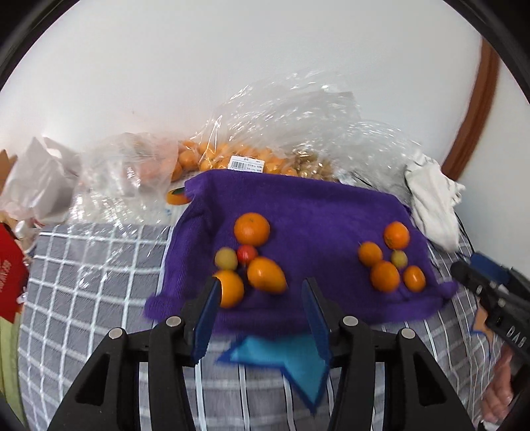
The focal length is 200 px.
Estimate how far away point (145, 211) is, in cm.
24.2
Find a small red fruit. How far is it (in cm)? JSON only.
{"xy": [247, 254], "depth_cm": 21.6}
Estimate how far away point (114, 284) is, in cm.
18.6
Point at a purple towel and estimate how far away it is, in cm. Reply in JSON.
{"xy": [298, 206], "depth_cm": 30.1}
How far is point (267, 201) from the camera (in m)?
0.293
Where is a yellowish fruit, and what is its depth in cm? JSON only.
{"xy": [226, 259], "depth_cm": 20.8}
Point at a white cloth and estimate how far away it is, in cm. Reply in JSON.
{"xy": [431, 199], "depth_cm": 29.4}
